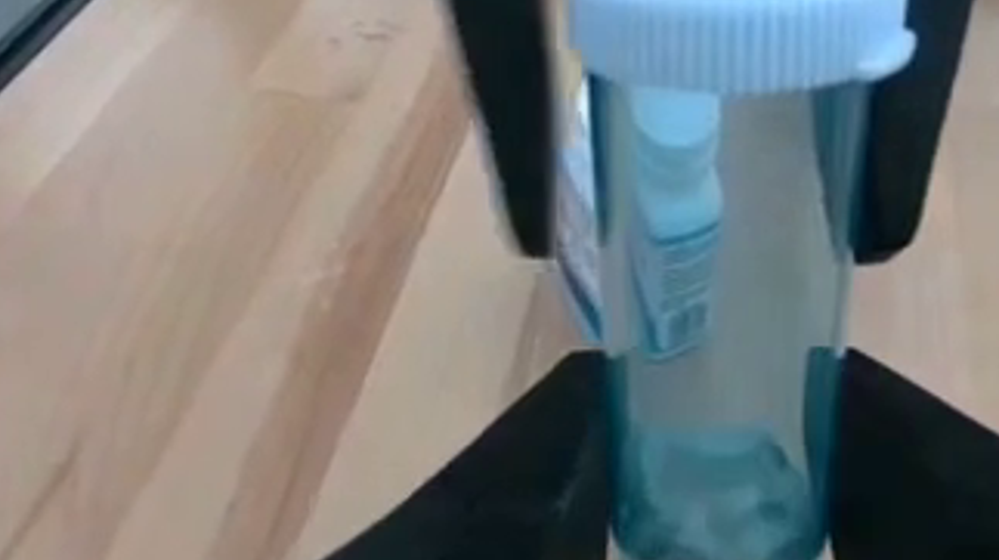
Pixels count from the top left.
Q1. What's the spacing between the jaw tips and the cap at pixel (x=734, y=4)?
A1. 52 mm.

